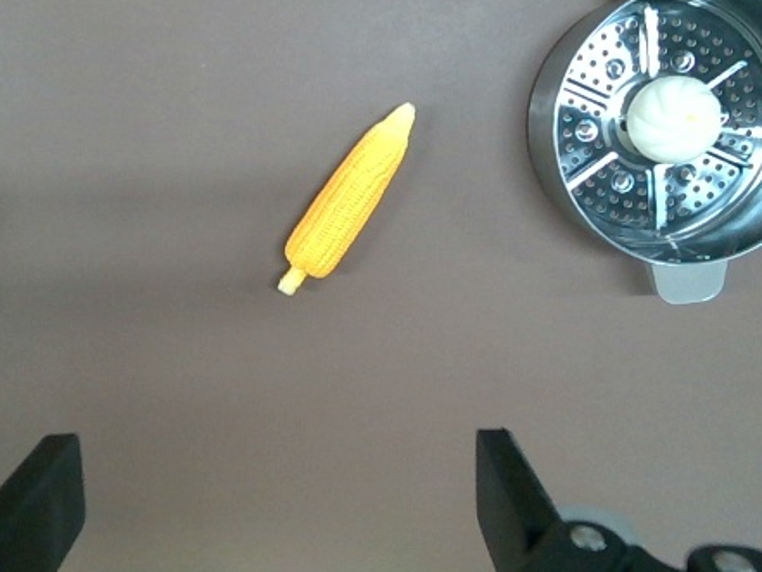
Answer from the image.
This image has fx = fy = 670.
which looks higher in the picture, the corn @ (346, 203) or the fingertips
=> the corn @ (346, 203)
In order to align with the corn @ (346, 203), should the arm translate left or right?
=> right
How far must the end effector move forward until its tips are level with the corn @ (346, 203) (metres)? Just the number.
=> 0.446
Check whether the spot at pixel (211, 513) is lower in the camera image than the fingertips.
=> yes
